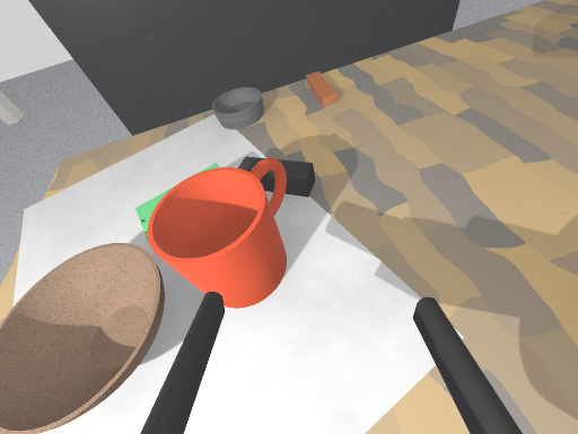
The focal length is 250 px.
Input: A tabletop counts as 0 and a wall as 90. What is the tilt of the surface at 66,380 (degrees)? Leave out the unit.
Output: 44
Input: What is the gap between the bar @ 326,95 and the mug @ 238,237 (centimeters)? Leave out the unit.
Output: 17.0
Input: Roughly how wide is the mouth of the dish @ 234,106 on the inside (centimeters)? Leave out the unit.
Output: 6.5
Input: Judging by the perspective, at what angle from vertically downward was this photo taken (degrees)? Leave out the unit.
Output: 39
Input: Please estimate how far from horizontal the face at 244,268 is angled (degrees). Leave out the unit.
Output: 90
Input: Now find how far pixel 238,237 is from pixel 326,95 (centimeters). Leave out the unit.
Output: 23.0
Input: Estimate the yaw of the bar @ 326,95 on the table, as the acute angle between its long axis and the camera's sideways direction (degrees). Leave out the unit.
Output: 77
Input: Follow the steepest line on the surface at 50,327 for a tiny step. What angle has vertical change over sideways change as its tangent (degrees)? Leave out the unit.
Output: 51
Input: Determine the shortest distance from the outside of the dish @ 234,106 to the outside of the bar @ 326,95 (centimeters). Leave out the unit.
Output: 7.4
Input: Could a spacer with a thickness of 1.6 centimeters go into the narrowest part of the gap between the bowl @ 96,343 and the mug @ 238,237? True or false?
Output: false
